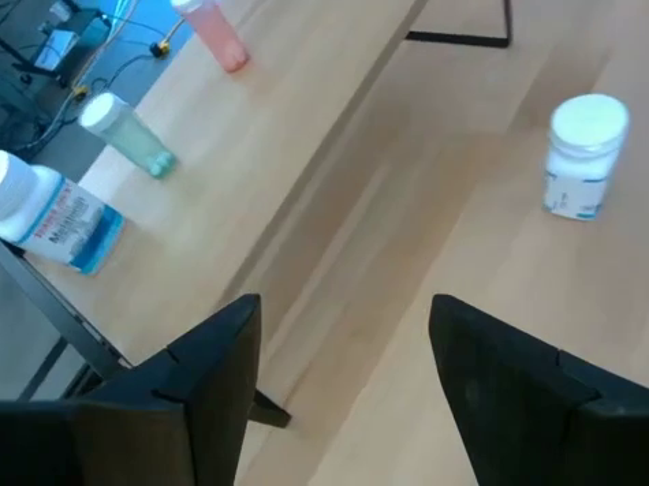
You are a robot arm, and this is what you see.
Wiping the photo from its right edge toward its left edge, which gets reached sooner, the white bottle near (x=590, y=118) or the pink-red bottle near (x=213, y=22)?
the white bottle
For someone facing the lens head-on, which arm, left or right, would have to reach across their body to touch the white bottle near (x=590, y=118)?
right
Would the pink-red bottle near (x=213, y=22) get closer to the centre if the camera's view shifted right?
no
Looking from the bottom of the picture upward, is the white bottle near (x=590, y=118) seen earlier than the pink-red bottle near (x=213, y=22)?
yes
